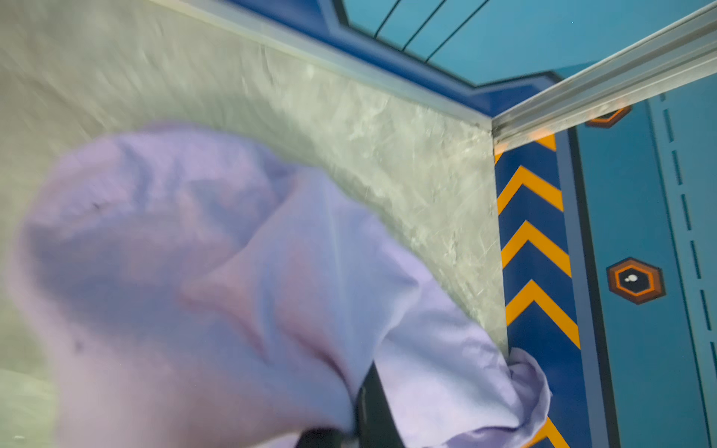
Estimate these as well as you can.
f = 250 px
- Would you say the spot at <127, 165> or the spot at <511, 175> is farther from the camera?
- That's the spot at <511, 175>.
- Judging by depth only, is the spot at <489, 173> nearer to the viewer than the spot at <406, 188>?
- no
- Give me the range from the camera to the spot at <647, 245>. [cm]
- About 27.4 cm.
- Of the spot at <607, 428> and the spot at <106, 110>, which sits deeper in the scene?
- The spot at <607, 428> is the more distant one.
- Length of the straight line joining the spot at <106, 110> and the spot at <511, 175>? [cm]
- 49.1 cm
